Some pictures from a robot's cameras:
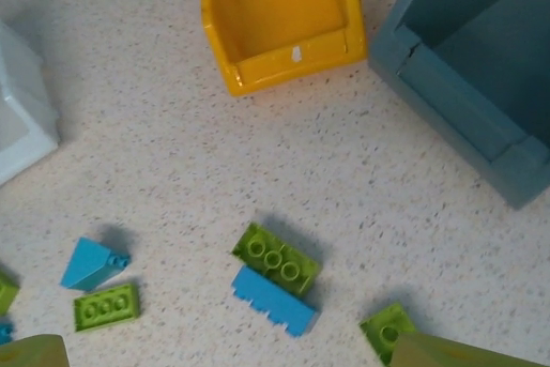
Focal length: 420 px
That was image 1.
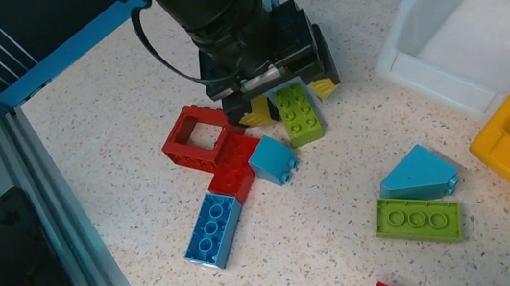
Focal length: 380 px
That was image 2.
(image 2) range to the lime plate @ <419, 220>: 30.6 cm
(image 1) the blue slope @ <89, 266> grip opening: 4.1 cm
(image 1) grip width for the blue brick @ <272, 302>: 2.2 cm
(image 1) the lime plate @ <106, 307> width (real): 3.0 cm
